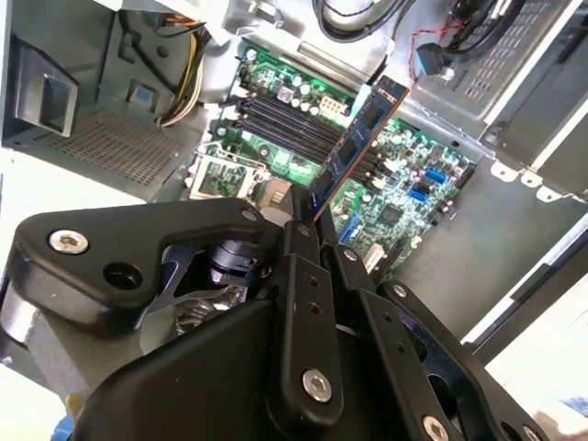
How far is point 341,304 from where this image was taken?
104 millimetres

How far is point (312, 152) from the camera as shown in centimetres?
34.2

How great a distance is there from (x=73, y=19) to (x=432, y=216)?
344mm

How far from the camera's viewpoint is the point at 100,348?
0.212 ft

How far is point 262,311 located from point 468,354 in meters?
0.060

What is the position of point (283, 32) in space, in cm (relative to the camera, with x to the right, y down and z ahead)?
(-0.8, -15.7, 30.2)

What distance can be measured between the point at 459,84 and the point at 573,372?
825 mm

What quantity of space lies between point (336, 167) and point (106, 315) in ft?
0.341

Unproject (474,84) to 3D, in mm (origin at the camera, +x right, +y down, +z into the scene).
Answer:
(117, -88, 233)

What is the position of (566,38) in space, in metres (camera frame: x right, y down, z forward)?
(0.235, -0.156, 0.309)

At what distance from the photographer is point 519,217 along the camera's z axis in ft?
0.945

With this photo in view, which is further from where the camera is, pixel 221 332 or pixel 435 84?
pixel 435 84

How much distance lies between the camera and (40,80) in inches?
7.18

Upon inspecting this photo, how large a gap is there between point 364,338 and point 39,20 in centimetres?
22.1

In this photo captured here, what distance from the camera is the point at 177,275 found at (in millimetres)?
94

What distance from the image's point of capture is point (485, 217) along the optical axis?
0.324 metres

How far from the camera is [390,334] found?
0.085 metres

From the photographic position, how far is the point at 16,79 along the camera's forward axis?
0.180 metres

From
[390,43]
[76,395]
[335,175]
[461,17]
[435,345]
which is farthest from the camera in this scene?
[390,43]

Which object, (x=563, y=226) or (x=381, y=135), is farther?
(x=381, y=135)

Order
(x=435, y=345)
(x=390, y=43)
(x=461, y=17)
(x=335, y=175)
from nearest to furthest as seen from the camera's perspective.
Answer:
(x=435, y=345) → (x=335, y=175) → (x=461, y=17) → (x=390, y=43)

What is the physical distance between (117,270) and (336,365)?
1.85 inches
